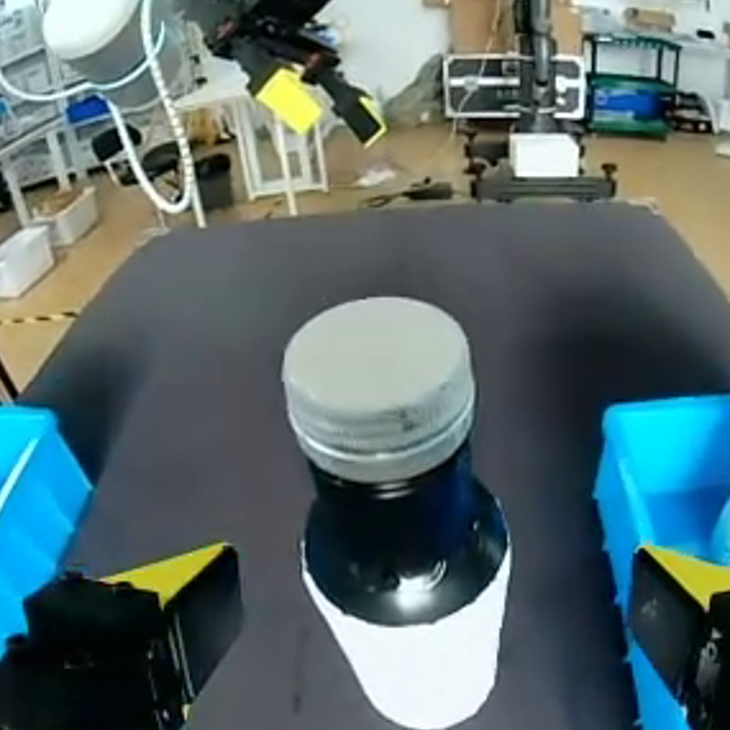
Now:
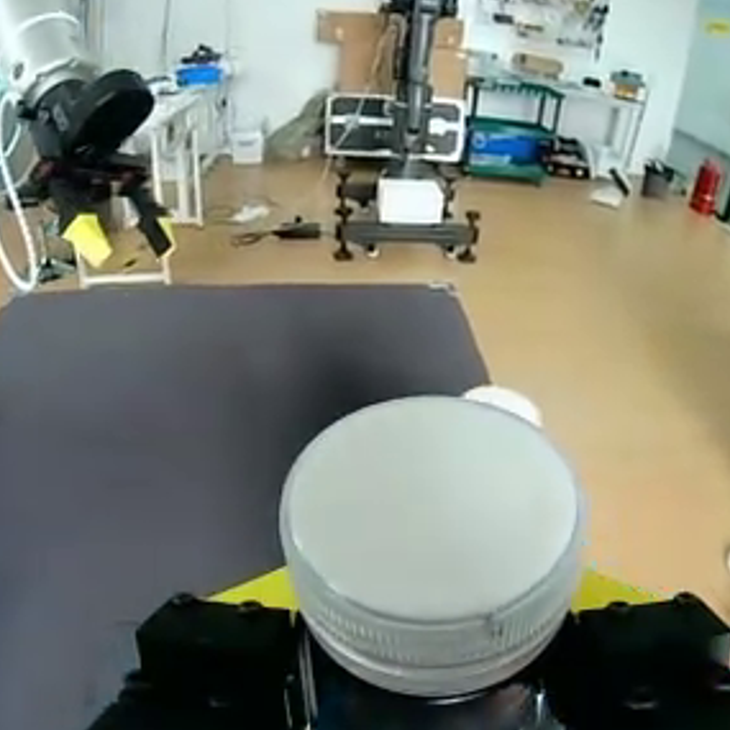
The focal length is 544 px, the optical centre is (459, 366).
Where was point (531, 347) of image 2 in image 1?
hidden
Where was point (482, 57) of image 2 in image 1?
[595, 13]
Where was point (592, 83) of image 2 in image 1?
[706, 35]
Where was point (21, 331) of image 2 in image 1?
[166, 262]
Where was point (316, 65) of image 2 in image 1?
[426, 30]
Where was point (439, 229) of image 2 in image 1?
[576, 182]
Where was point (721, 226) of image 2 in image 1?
out of view
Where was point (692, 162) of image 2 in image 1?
out of view
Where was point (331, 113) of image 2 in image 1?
[449, 77]
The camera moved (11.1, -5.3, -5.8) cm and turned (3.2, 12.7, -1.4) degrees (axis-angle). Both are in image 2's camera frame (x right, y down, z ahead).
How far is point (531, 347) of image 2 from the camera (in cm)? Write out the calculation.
Same point in image 1: hidden, so can't triangulate
Depth: about 207.4 cm
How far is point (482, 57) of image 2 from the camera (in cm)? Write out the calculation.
Same point in image 1: (595, 13)
Lens distortion: too large to triangulate
Depth: about 377.4 cm
